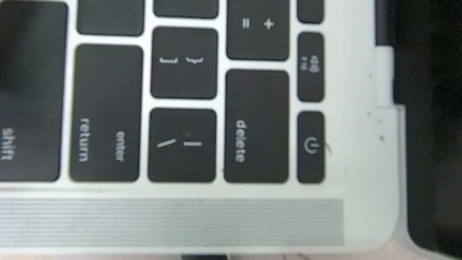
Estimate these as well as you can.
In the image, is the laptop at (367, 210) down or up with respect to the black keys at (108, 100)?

down

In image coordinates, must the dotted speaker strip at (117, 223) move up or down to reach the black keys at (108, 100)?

up

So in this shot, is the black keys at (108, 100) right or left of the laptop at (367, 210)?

left

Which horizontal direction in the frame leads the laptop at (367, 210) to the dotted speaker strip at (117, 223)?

left

